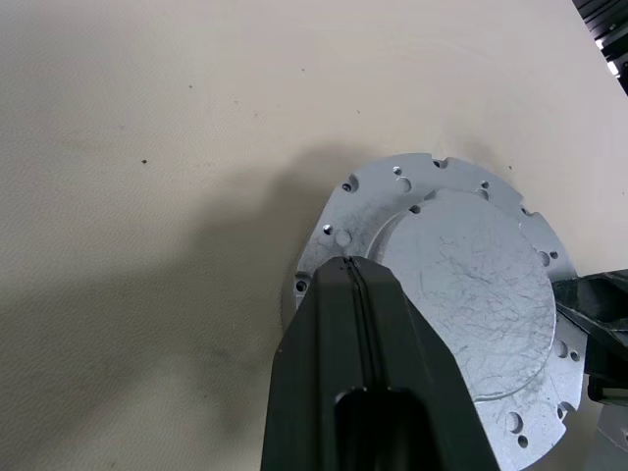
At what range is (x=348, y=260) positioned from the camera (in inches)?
3.76

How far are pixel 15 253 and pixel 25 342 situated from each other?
21 millimetres

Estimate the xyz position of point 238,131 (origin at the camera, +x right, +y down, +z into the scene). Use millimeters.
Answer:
(-26, -37, 135)

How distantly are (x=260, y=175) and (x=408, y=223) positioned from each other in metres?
0.06

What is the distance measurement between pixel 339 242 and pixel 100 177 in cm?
6.9

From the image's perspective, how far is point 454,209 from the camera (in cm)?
11.7

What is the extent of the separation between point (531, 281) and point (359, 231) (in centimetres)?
5.5

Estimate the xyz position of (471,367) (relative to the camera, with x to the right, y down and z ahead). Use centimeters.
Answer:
(4.2, 3.5, 10.3)

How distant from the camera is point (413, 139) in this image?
190mm

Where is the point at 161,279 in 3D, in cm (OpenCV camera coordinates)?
(-4.3, 1.2, 10.9)

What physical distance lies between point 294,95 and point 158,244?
3.20 inches

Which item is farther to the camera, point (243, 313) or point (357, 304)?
point (243, 313)

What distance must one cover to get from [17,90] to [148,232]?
49mm

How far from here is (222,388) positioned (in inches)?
4.32

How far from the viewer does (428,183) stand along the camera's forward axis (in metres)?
0.12

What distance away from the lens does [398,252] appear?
107 millimetres

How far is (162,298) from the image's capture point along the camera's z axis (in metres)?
0.11

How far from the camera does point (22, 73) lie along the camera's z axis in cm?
10.2

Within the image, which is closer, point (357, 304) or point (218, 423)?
point (357, 304)

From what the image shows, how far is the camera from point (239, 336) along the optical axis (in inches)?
4.58

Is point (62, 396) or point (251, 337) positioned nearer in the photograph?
point (62, 396)
